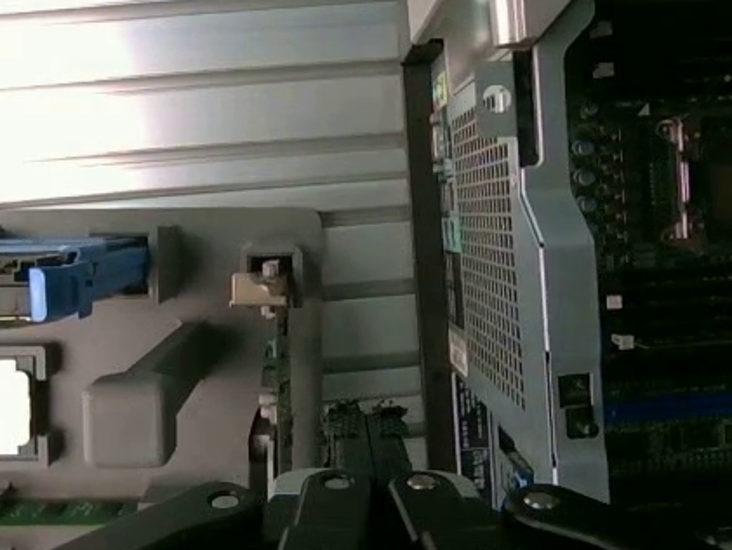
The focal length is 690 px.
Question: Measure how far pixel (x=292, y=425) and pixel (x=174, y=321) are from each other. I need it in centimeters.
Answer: 8.5

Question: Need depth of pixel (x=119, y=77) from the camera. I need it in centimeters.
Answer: 35.6

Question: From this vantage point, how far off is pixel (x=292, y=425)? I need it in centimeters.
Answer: 37.2

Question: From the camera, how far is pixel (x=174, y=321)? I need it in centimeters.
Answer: 36.5

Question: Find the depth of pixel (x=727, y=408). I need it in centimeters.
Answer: 37.2

